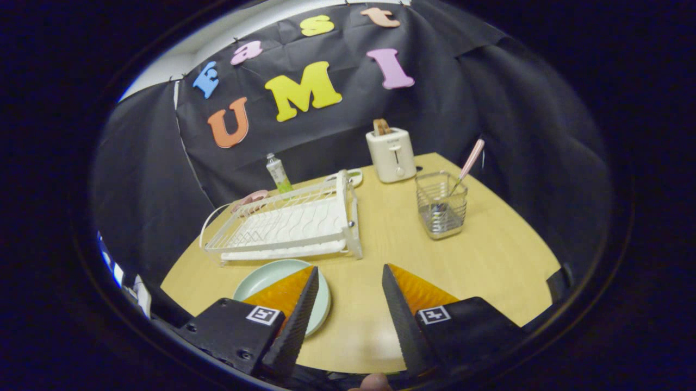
What's the difference between how far the small tube at pixel (278, 172) is and how far the white toaster at pixel (391, 153) is from the camera (millimetres)? Roughly is fine. Format: JSON
=> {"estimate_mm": 117}
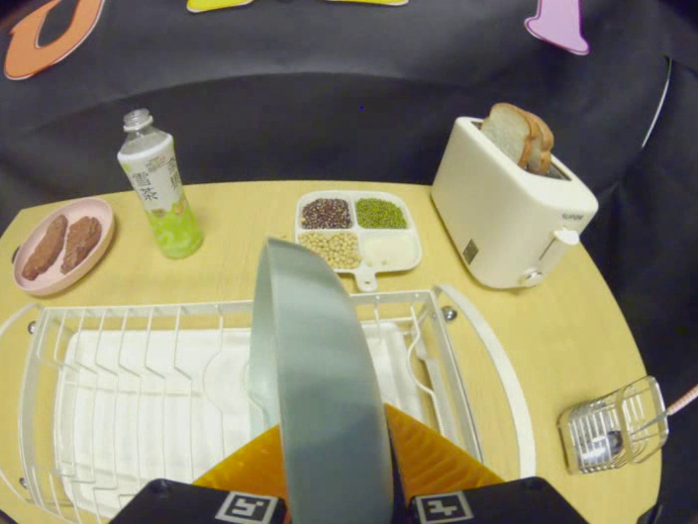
What's the difference between how far the surface at (186, 126) is and how far the surface at (158, 341) is from the camera (millimetres)? Roughly is fine. Format: JSON
=> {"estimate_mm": 168}
